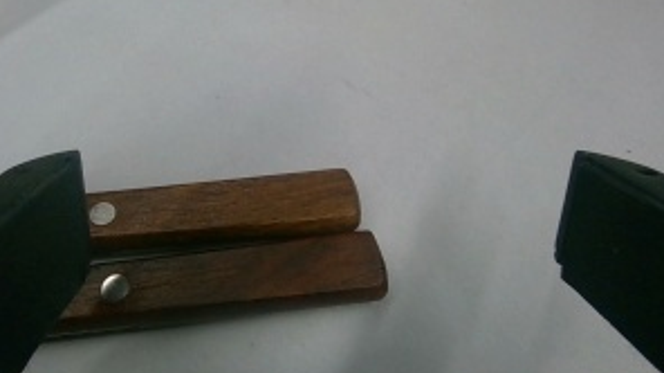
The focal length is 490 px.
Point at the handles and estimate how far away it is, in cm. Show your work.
Position in the image: (236, 241)
Edges: (205, 182), (218, 318)
Apparent span = √((218 − 205)² + (318 − 182)²) = 137 px
Real span ≈ 3.2 cm
Distance from the camera = focal length × real span / apparent span = 490 × 3.2 / 137 = 11.4 cm
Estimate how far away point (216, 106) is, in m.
0.148
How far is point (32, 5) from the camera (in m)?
0.165
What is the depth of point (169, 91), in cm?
15.0
